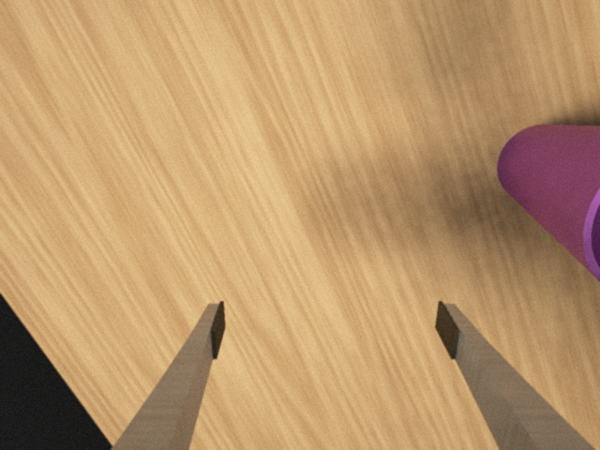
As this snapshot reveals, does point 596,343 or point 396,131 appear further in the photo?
point 596,343

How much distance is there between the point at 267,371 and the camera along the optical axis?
31.8 cm

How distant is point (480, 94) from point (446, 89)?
0.064ft

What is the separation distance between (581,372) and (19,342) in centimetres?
53.7

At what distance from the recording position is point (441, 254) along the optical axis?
0.282 m

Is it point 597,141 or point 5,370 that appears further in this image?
point 5,370

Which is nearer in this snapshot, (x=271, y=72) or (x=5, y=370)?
(x=271, y=72)

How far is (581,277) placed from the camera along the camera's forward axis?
0.929 feet

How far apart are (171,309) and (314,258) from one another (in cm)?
10.8

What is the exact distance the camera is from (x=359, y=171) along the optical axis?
0.265m

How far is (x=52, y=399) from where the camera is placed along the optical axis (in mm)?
489

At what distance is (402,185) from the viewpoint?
0.877 feet

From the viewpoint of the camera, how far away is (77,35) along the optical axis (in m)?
0.246

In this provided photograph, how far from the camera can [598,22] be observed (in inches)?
9.19

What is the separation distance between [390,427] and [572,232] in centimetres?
22.5

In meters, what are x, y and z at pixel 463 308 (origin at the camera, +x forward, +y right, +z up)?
(0.294, 0.111, -0.057)

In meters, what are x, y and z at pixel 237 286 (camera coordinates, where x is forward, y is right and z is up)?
(0.295, -0.043, -0.042)

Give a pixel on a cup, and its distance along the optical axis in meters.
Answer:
(558, 184), 0.183 meters
